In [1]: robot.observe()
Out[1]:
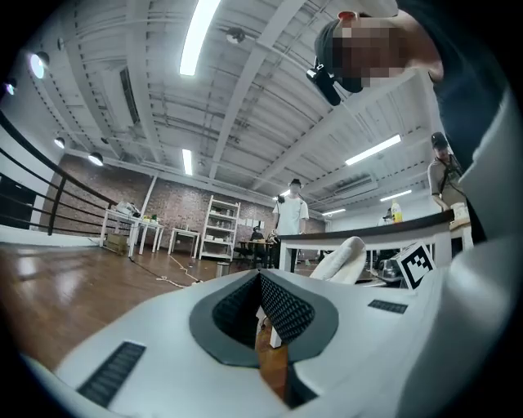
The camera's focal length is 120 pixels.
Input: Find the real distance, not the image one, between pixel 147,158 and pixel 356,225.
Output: roughly 9.24 metres
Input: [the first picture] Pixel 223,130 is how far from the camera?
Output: Depth: 2.19 metres.
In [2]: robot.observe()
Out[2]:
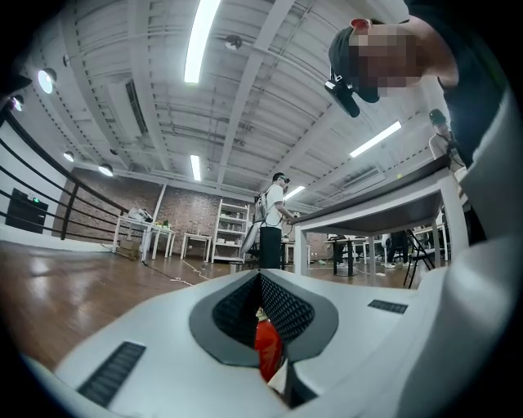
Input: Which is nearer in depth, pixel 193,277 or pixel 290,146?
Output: Should be pixel 193,277.
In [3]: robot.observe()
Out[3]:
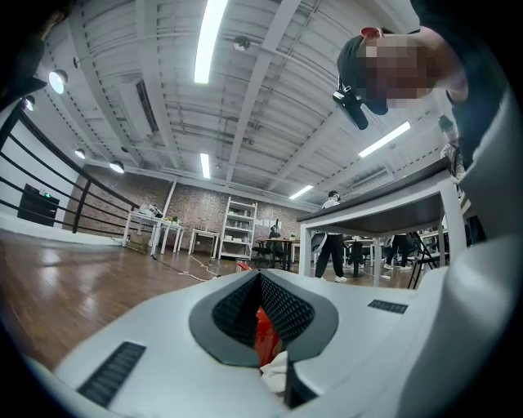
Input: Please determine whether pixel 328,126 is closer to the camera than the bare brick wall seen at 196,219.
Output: Yes.
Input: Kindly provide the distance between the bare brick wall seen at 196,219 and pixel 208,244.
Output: Just about 1.02 metres.
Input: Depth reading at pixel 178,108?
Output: Close to 1.98 metres.
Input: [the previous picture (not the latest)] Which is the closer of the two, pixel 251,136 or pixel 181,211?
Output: Pixel 251,136, by the look of it.
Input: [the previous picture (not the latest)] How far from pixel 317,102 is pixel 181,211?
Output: Estimated: 4.96 metres.
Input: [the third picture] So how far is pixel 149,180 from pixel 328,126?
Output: It's about 6.03 metres.
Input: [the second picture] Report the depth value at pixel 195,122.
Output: Looks like 2.32 metres.
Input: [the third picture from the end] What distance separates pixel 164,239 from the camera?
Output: About 3.42 metres from the camera.
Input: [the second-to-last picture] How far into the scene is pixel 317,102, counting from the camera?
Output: I'd estimate 1.76 metres.
